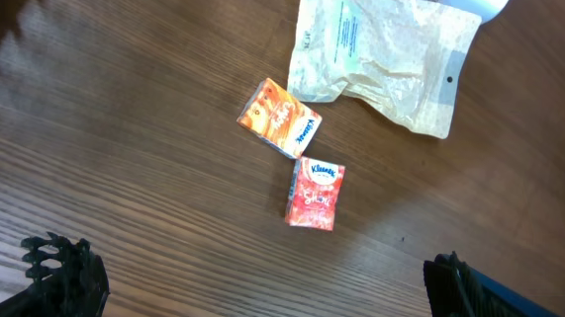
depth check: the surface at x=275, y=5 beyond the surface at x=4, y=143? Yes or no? yes
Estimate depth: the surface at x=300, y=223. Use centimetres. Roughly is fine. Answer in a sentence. I'd say 34 cm.
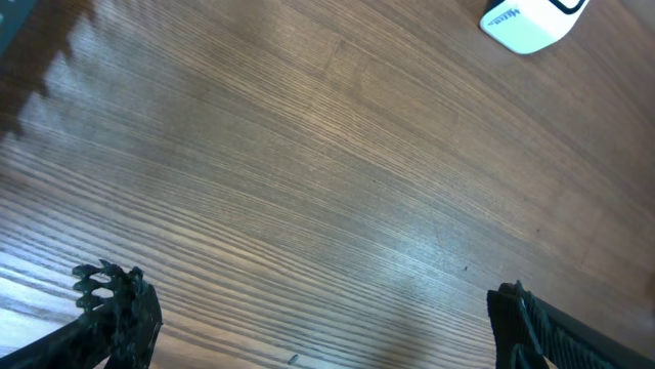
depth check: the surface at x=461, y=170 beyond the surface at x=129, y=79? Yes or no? yes
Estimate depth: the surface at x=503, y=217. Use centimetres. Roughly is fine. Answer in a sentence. I'd say 44 cm.
